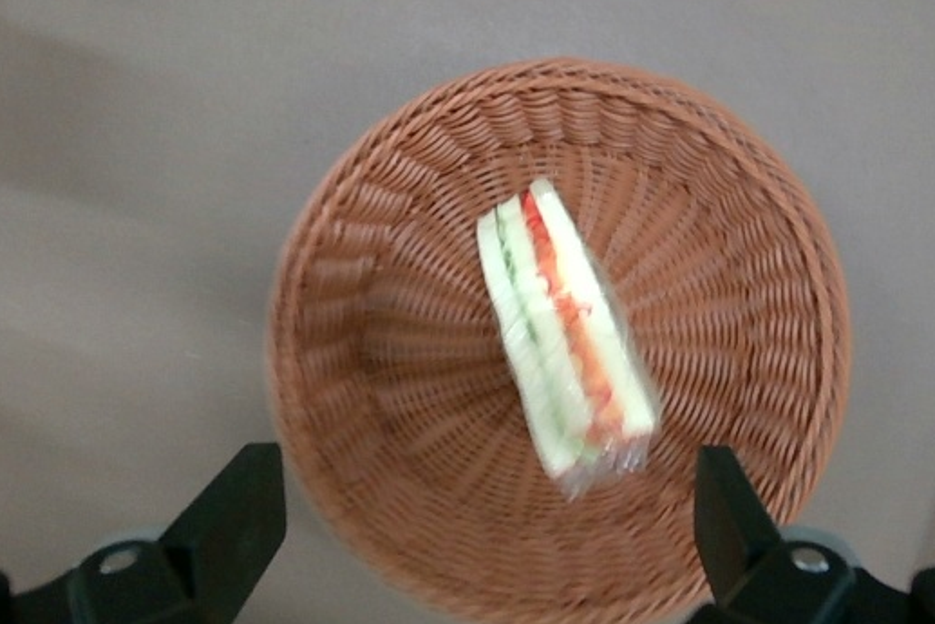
the basket @ column 371, row 386 camera range = 16 in
forward gap from the jaw tips along the tool axis to the sandwich @ column 556, row 330 = 6 in
the basket @ column 371, row 386 horizontal offset from tool tip = Left: 3 in
